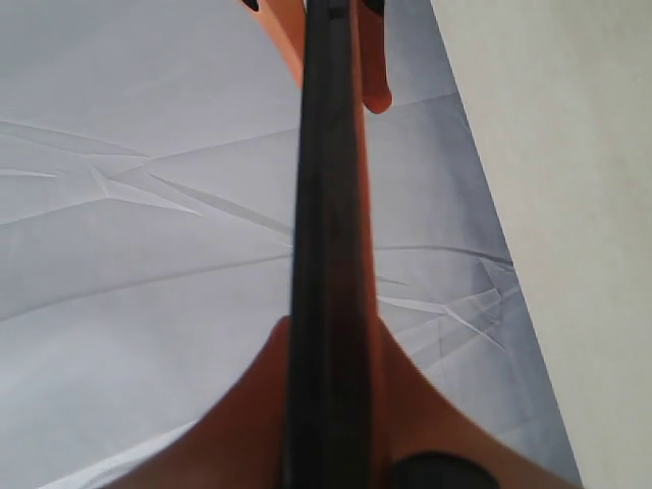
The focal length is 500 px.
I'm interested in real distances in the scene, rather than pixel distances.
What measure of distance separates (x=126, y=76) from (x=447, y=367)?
48.6cm

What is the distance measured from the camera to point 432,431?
0.072 metres

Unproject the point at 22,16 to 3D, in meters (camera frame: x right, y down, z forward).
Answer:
(-0.321, -0.218, 0.538)

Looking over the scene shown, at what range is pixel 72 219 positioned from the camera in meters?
0.524

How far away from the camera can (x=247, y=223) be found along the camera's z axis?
556 millimetres

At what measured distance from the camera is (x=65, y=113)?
536 millimetres

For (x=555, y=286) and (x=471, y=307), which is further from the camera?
(x=471, y=307)

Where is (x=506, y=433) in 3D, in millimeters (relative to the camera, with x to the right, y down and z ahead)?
(211, 246, 589)

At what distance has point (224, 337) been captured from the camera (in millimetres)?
534

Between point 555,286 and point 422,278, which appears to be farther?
point 422,278

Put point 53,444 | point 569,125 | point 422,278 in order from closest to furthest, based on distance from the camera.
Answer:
point 569,125
point 53,444
point 422,278

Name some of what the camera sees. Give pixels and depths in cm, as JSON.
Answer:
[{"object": "grey cloth backdrop", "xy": [152, 204], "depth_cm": 54.0}]

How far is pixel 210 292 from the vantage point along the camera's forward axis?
538mm

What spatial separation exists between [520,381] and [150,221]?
0.464 m

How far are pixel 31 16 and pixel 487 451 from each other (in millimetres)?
630

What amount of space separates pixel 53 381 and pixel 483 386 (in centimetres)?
46.3

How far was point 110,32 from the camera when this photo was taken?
21.75 inches

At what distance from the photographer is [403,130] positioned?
613mm
